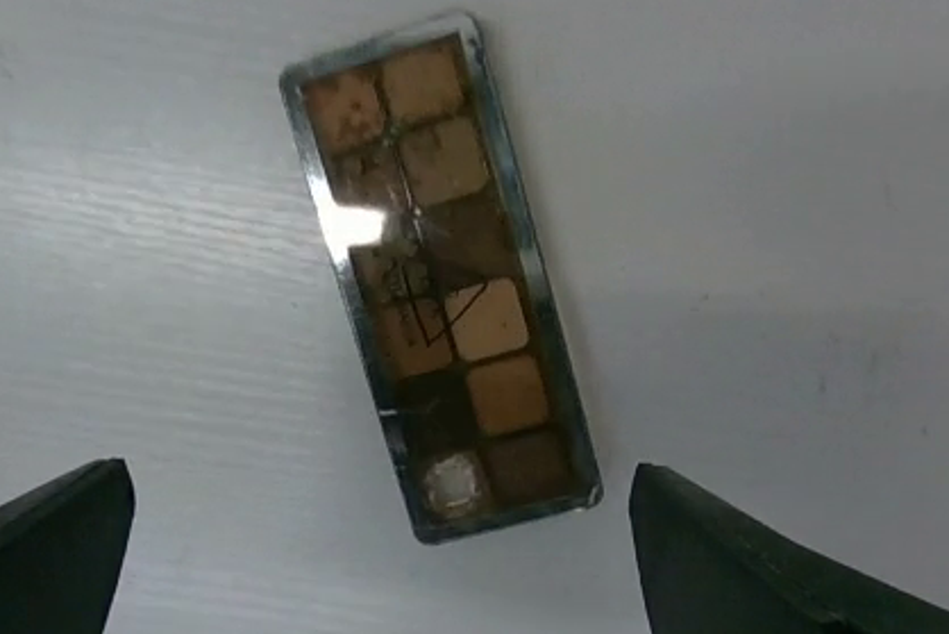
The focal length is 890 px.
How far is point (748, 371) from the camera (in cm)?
23.3
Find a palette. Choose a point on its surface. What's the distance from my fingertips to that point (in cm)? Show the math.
Where the fingertips would meet: at (375, 483), depth: about 14.9 cm
Palette: at (407, 160), depth: about 22.7 cm
Ahead = object depth - fingertip depth = 22.7 - 14.9 = 7.8 cm
Right of the fingertips: about 0.5 cm
Down from the fingertips: about -7.2 cm
Distance = sqrt(ahead^2 + right^2 + down^2) = sqrt(7.8^2 + 0.5^2 + (-7.2)^2) = 10.6 cm
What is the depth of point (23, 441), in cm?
25.8
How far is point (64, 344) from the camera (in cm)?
25.2
